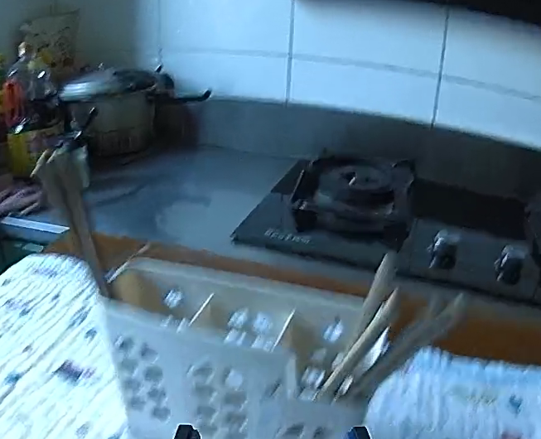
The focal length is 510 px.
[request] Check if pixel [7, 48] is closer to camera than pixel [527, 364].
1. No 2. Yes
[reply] 1
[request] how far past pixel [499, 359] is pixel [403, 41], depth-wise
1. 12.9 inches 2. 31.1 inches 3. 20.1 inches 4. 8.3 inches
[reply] 3
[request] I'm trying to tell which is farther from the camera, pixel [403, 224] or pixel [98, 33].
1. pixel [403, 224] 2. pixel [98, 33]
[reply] 2
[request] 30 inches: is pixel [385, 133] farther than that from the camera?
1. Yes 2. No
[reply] 1
